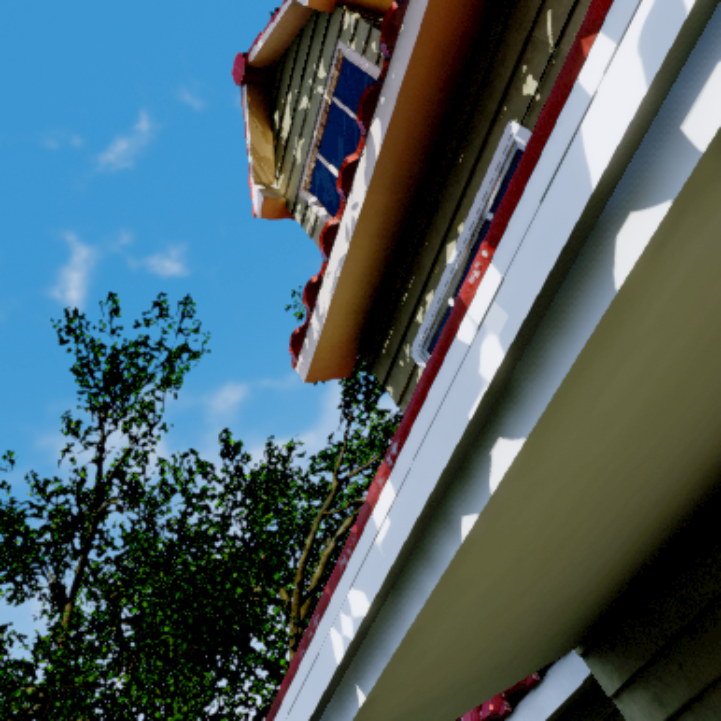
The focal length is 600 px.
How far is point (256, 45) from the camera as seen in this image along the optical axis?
6.20m

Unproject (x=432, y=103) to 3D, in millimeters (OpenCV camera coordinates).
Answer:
(523, -1852, 4139)

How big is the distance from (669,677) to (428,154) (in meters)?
3.65

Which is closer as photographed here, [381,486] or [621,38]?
[621,38]

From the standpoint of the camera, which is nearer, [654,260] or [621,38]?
[621,38]

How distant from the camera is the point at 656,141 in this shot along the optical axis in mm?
1046

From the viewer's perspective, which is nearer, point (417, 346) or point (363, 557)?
point (363, 557)

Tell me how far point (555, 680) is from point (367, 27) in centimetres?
544

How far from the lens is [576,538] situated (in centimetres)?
217

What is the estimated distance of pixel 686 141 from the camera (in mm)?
1002

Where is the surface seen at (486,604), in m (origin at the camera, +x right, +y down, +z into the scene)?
(0.44, 0.84, 2.13)

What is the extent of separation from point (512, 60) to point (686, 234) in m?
3.11

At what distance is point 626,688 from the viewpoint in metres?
3.56

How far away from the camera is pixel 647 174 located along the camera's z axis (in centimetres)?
107

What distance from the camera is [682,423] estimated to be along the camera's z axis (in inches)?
75.3

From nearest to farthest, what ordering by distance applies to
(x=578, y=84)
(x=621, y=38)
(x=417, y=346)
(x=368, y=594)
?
(x=621, y=38) → (x=578, y=84) → (x=368, y=594) → (x=417, y=346)

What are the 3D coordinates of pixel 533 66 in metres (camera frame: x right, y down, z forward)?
(1.09, -1.86, 3.58)

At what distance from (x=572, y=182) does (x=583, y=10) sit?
2834 millimetres

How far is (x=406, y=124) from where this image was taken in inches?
164

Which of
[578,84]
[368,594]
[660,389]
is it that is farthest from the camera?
[368,594]

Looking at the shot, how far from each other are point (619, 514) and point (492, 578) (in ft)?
2.06

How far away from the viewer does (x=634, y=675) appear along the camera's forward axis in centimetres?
351

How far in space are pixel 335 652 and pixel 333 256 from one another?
10.8 ft
